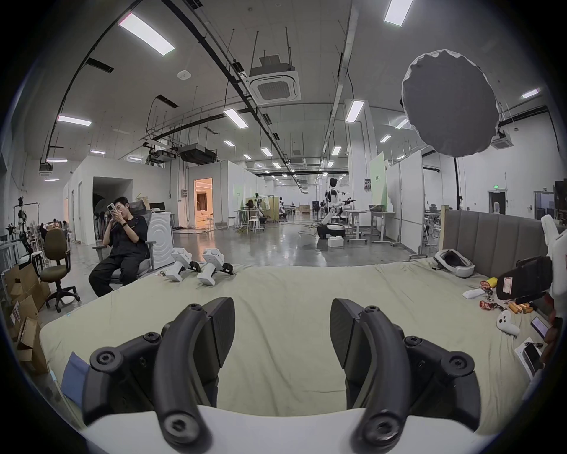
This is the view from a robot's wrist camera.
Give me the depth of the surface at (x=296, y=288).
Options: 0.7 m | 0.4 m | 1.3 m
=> 0.7 m
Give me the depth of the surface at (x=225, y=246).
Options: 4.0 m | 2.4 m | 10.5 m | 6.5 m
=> 4.0 m
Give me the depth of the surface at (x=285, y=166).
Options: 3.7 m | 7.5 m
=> 7.5 m
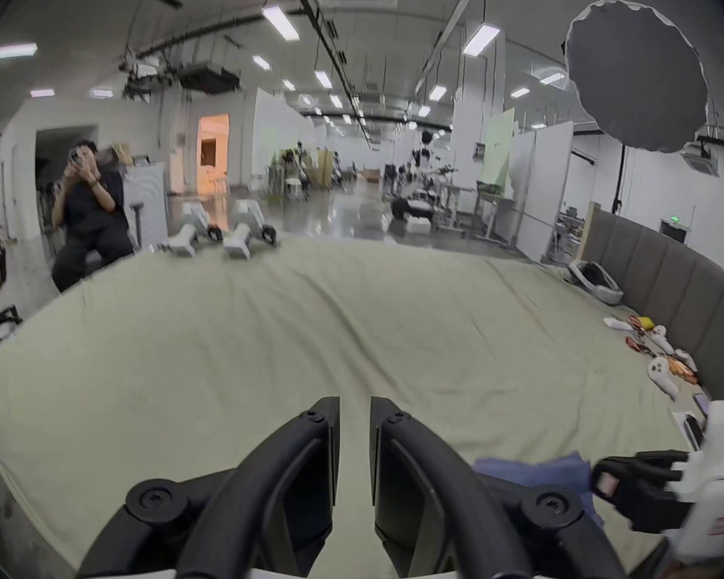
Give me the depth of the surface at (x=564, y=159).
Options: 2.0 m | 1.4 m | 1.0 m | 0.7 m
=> 2.0 m
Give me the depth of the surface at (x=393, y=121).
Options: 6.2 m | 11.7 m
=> 6.2 m
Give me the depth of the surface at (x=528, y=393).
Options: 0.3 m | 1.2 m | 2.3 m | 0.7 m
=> 0.3 m
